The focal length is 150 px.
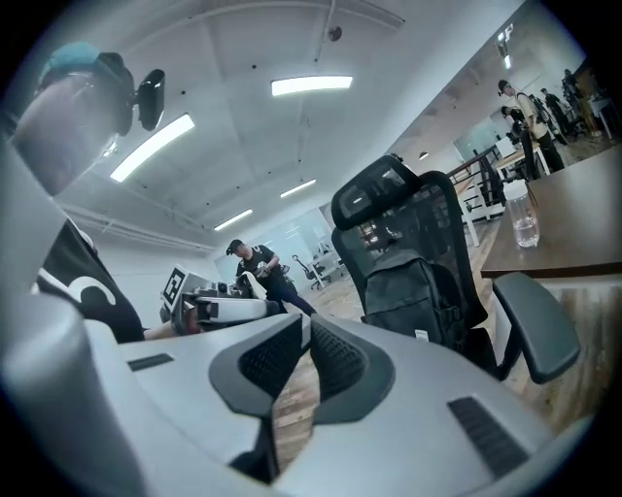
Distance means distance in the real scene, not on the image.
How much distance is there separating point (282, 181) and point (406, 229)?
4788 millimetres

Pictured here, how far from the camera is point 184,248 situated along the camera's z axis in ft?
11.70

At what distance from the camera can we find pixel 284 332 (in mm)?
83

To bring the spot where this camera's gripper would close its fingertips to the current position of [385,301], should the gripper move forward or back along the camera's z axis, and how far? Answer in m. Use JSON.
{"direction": "forward", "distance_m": 0.281}

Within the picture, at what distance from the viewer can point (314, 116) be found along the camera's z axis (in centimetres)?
258.1

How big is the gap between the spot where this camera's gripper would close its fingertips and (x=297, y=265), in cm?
456.7

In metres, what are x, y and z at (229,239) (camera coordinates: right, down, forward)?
(-2.881, -0.179, 4.815)

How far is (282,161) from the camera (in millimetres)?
3834

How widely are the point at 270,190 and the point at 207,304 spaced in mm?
4921

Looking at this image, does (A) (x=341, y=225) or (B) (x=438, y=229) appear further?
(A) (x=341, y=225)

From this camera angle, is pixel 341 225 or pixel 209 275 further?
pixel 209 275

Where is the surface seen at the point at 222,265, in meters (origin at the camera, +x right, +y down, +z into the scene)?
(-3.162, 0.753, 4.724)

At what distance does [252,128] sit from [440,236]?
337.0cm

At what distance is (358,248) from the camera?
0.62 meters

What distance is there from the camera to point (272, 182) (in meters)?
4.53

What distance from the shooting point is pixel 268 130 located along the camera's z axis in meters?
2.58

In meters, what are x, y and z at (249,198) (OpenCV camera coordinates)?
(-2.016, -1.494, 4.462)

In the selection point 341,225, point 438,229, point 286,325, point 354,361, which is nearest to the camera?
point 354,361

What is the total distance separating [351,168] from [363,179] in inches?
171.94

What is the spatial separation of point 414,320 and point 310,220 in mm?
4776

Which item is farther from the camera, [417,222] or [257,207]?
[257,207]

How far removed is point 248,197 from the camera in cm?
444.4

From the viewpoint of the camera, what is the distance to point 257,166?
350.8cm

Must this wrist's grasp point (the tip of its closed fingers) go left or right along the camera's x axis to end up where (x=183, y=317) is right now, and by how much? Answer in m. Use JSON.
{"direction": "left", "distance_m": 0.175}

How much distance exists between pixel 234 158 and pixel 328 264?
146.41 inches

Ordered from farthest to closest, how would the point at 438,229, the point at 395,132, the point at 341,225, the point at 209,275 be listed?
1. the point at 209,275
2. the point at 395,132
3. the point at 341,225
4. the point at 438,229

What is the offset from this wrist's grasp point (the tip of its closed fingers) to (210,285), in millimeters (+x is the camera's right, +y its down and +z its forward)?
(-169, 20, 116)
